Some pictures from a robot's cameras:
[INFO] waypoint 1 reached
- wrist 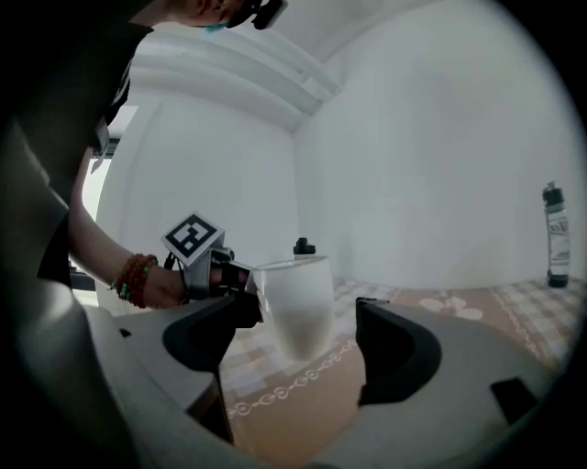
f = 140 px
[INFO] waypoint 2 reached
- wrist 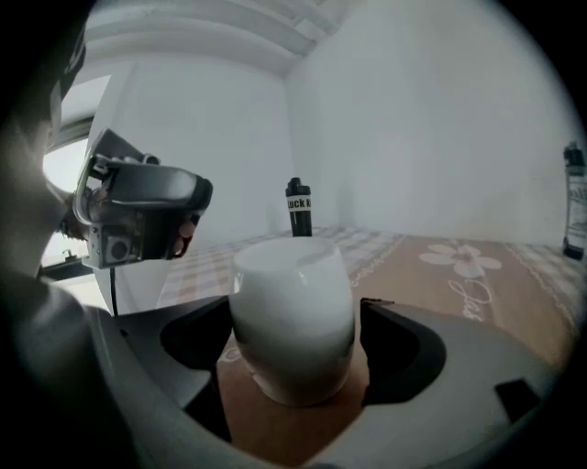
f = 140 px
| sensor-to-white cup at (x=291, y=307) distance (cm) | 5.5 |
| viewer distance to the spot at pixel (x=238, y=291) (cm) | 6.3 |
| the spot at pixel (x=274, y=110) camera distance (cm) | 66.8 |
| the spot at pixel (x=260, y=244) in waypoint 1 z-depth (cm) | 73.1 |
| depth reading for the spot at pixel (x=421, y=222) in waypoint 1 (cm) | 37.1 |
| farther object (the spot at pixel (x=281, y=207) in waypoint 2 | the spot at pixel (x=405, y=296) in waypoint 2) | spot at pixel (x=281, y=207) in waypoint 2 |
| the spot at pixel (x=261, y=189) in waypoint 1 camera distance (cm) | 77.2 |
